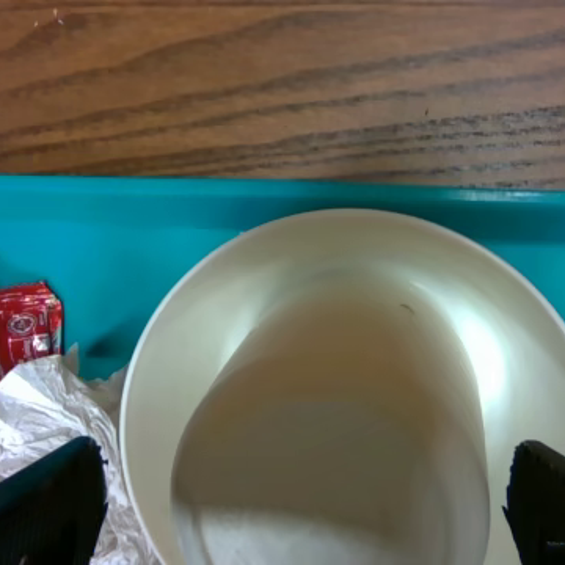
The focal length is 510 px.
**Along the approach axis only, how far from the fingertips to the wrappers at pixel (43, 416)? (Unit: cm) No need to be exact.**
4 cm.

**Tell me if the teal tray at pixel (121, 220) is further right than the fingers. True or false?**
False.

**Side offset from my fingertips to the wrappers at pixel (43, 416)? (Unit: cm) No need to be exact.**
Left: 7 cm.

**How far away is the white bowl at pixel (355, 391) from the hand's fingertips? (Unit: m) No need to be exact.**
0.02 m.

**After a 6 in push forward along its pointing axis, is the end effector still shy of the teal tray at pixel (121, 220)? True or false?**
False.

